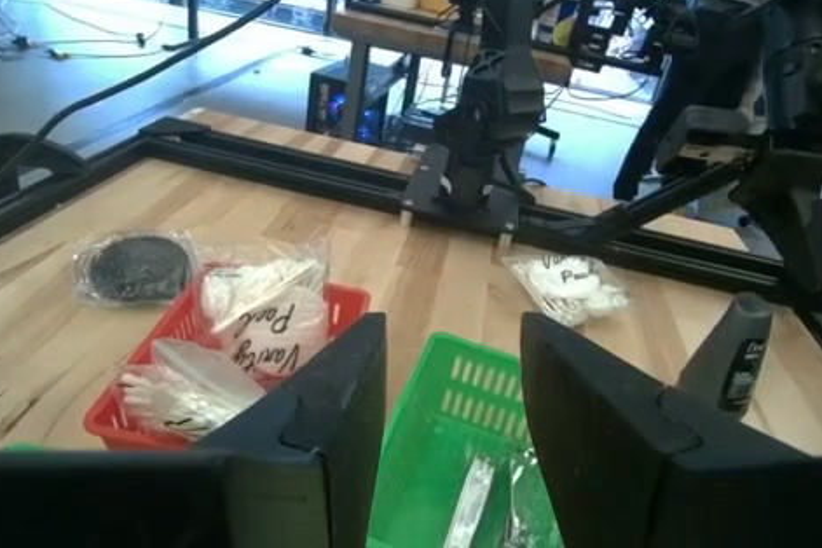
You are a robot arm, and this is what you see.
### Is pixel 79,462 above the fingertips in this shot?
nope

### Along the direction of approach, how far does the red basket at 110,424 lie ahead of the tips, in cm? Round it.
12 centimeters

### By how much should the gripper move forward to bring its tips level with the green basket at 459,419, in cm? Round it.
21 centimeters

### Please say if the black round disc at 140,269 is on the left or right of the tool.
left

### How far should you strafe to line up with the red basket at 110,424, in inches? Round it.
6 inches to the left

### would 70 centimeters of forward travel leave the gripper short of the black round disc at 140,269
nope

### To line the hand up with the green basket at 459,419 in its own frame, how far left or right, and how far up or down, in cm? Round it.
2 centimeters to the right, 18 centimeters down

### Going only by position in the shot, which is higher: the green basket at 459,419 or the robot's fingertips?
the robot's fingertips

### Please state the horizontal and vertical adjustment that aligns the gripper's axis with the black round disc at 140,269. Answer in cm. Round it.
22 centimeters to the left, 12 centimeters down

